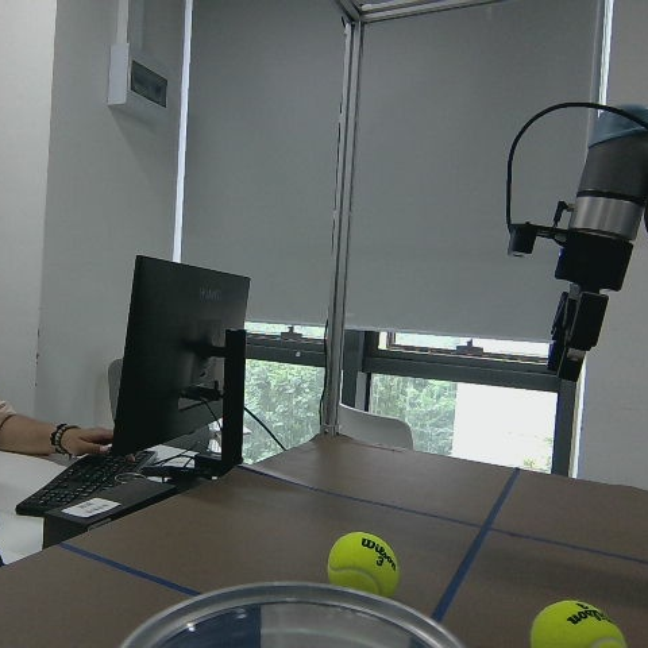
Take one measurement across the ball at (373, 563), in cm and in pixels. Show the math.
True size ≈ 6.7 cm
Endpoints: (329, 553), (399, 570)
Size in pixels = √((399 - 329)² + (570 - 553)²) = 72 px
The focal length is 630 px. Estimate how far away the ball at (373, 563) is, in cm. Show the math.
Distance from the camera = focal length · true size / size in pixels = 630 · 6.7 / 72 = 58.6 cm
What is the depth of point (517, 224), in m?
0.76
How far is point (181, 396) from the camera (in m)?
1.14
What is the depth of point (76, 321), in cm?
240.4
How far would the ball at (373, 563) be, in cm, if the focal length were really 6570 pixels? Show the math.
Distance from the camera = focal length · true size / size in pixels = 6570 · 6.7 / 72 = 611.4 cm
